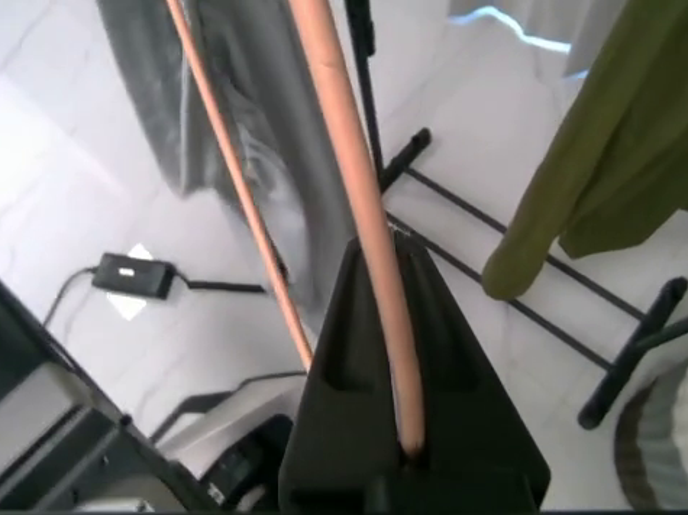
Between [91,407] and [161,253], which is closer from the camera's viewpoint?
[91,407]

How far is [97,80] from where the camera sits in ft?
5.29

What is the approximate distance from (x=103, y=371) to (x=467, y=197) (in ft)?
3.41

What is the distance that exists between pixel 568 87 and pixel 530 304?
2.175 feet

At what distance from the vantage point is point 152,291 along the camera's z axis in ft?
3.99

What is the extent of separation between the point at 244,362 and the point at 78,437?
2.566ft

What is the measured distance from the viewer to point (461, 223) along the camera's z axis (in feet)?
3.98

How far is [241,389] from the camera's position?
2.877 ft

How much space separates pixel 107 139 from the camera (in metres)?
1.50

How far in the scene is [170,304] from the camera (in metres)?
1.24

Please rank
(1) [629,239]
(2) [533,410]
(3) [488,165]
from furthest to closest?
(3) [488,165]
(2) [533,410]
(1) [629,239]

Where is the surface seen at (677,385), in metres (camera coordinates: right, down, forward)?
(0.518, 0.199, 0.719)

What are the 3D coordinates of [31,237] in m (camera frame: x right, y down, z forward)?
(-0.931, -0.059, 1.385)

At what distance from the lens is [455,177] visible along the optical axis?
1265 millimetres

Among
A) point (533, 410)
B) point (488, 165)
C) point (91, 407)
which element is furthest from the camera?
point (488, 165)

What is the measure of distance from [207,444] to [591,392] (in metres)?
0.80

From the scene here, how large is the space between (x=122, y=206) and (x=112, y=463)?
1.16 meters

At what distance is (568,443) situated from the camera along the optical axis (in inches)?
38.60

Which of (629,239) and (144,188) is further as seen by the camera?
(144,188)

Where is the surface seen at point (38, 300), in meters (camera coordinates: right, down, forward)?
(-0.852, 0.119, 1.299)

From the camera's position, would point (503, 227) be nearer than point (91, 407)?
No

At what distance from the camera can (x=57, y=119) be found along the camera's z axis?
1.56 meters

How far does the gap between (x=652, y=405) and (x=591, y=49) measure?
0.94 m
